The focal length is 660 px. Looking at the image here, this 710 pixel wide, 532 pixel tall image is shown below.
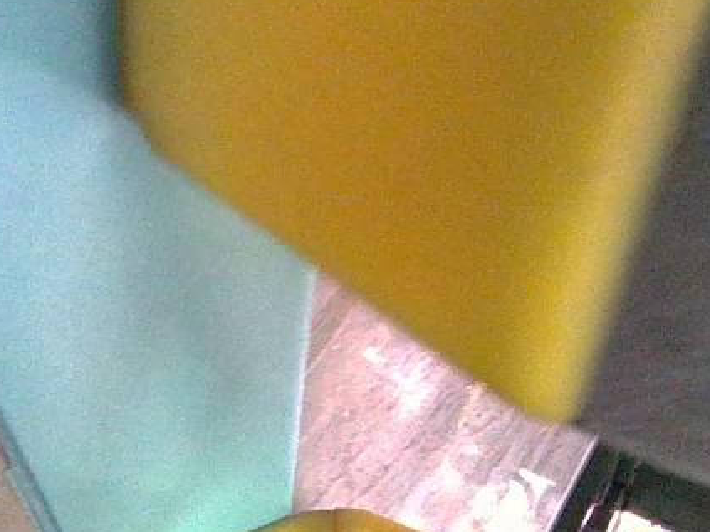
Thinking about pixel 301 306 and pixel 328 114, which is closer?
pixel 328 114

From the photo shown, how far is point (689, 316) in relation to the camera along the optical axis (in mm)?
36

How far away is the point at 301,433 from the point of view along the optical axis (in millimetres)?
91

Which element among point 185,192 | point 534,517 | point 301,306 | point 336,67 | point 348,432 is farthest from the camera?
point 534,517

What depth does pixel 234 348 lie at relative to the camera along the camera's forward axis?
0.242 ft

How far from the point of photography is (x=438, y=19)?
0.035 m

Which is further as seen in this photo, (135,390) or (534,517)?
(534,517)

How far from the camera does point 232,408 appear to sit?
0.076 metres

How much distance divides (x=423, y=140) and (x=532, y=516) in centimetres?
24.3

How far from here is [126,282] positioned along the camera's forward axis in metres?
0.058

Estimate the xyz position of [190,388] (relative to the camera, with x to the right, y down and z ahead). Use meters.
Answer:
(-0.018, 0.013, 0.070)

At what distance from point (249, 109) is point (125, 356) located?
3.0cm

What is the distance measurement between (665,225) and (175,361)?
49 millimetres

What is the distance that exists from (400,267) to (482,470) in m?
0.147

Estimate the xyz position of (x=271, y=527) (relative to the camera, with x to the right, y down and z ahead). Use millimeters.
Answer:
(-11, 33, 81)

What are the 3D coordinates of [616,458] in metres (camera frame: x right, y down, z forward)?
(0.134, 0.099, 0.339)

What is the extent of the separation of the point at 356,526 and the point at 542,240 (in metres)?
0.059

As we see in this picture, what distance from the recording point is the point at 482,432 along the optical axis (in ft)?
0.534

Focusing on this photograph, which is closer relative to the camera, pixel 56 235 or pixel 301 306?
pixel 56 235

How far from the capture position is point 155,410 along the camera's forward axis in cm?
6.6

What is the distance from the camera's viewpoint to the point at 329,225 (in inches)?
1.65

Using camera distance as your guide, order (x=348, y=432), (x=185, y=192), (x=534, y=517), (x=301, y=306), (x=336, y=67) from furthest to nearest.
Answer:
(x=534, y=517) → (x=348, y=432) → (x=301, y=306) → (x=185, y=192) → (x=336, y=67)
